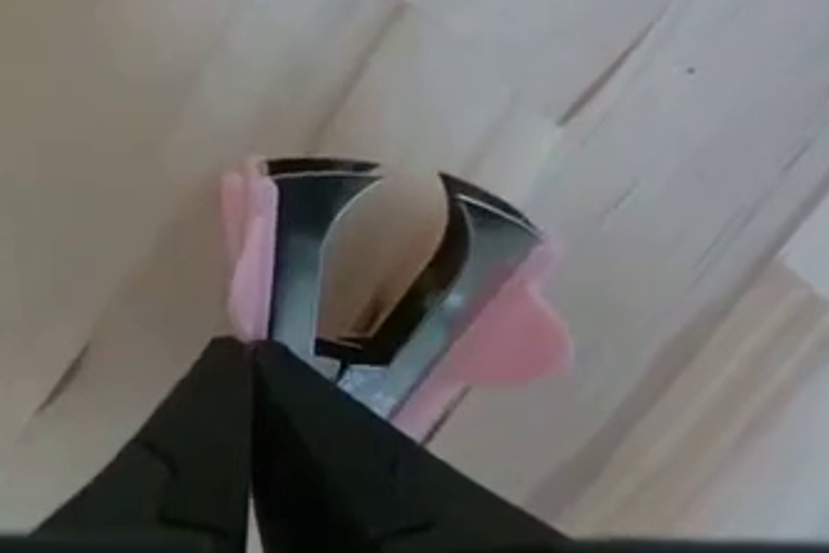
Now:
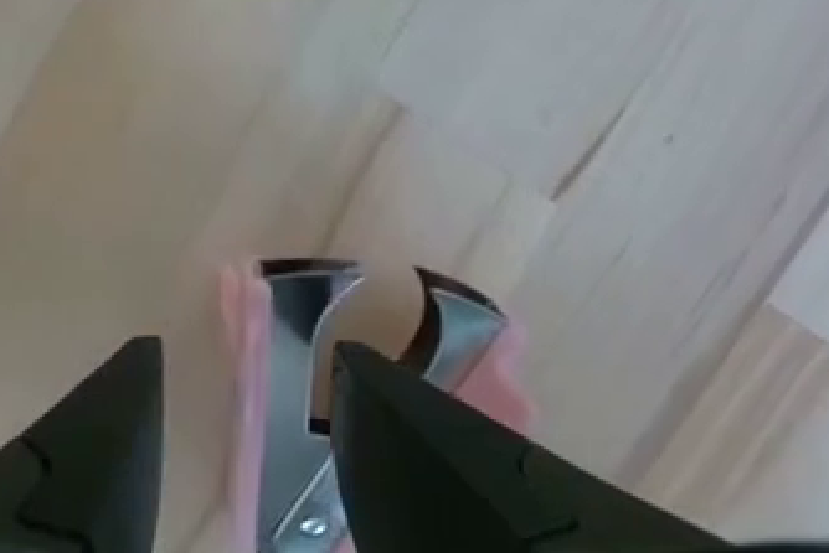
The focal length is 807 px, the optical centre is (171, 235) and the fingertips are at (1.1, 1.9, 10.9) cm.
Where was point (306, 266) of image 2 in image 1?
[319, 166]
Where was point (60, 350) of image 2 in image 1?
[24, 237]
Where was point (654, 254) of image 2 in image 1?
[663, 193]
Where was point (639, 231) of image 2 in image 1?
[651, 167]
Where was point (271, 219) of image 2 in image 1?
[256, 115]
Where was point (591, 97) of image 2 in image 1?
[613, 15]
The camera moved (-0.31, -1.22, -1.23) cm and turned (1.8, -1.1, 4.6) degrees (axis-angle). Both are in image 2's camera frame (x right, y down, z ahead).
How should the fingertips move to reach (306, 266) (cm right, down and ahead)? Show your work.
Match in image 1: (319, 166)
Lens distortion: small
With the camera's turn undone = (319, 166) rotated by (-1.8, 1.1, -4.6) degrees = (330, 179)
Shift in y = 179 − 266 = -87 px
Pixels from centre = 179 − 235 = -56 px
Depth = (focal length × move down − pixels from centre × move ahead) / shift = (807 × (-1.22) − (-56) × (-1.23)) / (-87) = (-984.54 − 68.88) / (-87) = -1053.42 / (-87) = 12.1 cm
Right of the camera = (x − centre x) × depth / focal length = (306 − 171) × 12.1 / 807 = 2.0 cm
Down from the camera = (y − centre y) × depth / focal length = (266 − 235) × 12.1 / 807 = 0.5 cm
Offset = (right, down, depth) − fingertips = (2.0, 0.5, 12.1) − (1.1, 1.9, 10.9) = (0.9, -1.4, 1.2) cm
Between the fingers? no
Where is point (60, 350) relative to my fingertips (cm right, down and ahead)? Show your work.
Match in image 1: (24, 237)
Lens distortion: small
With the camera's turn undone = (24, 237) rotated by (-1.8, 1.1, -4.6) degrees = (41, 273)
Shift in y = 273 − 350 = -77 px
Pixels from centre = 273 − 235 = 38 px
Depth = (focal length × move down − pixels from centre × move ahead) / shift = (807 × (-1.22) − 38 × (-1.23)) / (-77) = (-984.54 − (-46.74)) / (-77) = -937.8 / (-77) = 12.2 cm
Right of the camera = (x − centre x) × depth / focal length = (60 − 171) × 12.2 / 807 = -1.7 cm
Down from the camera = (y − centre y) × depth / focal length = (350 − 235) × 12.2 / 807 = 1.7 cm
Offset = (right, down, depth) − fingertips = (-1.7, 1.7, 12.2) − (1.1, 1.9, 10.9) = (-2.8, -0.2, 1.3) cm
Between the fingers? maybe
